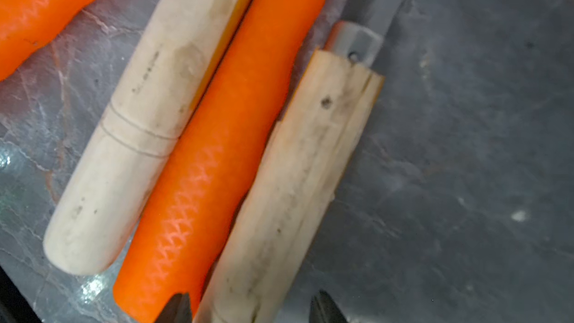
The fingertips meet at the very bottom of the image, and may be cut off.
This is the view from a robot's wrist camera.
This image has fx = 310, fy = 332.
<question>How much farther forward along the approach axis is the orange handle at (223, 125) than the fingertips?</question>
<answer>approximately 0.023 meters</answer>
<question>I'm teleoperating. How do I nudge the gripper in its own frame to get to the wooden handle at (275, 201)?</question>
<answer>0.006 meters right, 0.033 meters up, 0.007 meters forward</answer>
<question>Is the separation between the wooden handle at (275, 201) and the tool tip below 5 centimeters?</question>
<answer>yes</answer>
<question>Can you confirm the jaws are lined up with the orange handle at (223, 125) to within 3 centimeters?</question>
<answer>no</answer>
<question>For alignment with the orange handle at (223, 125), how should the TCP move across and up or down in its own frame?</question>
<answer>0.009 meters left, 0.047 meters up</answer>
